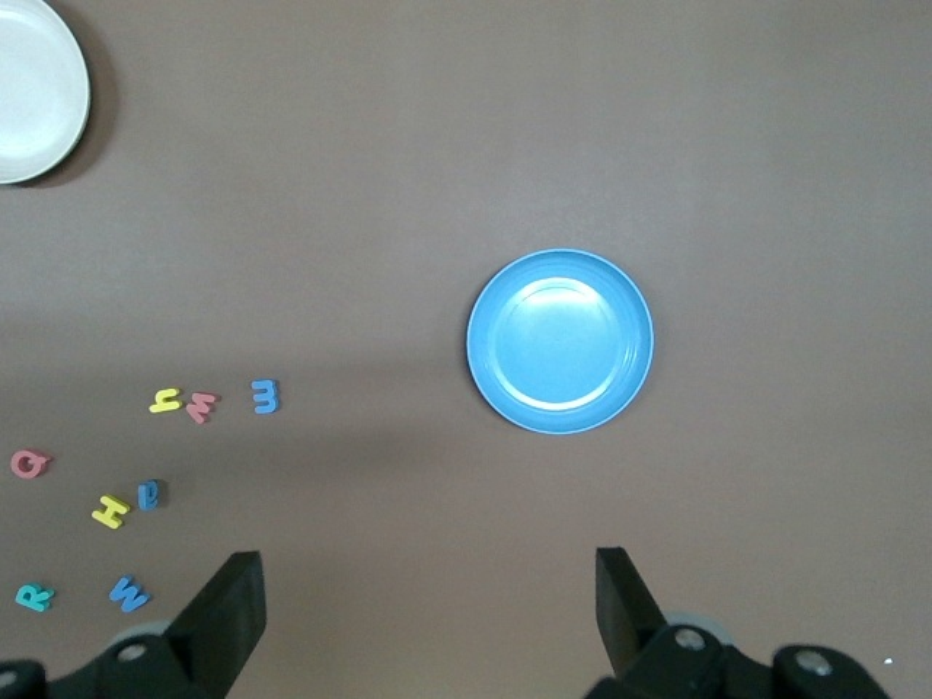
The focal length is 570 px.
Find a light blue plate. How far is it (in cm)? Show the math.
Pixel: (562, 341)
Edges: (466, 342), (654, 342)
Span in pixels = 654 - 466 = 188 px
True span ≈ 19.8 cm
Depth = focal length × true span / span in pixels = 570 × 19.8 / 188 = 60.0 cm
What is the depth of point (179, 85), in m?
0.585
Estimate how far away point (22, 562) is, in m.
0.644
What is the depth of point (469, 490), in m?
0.635
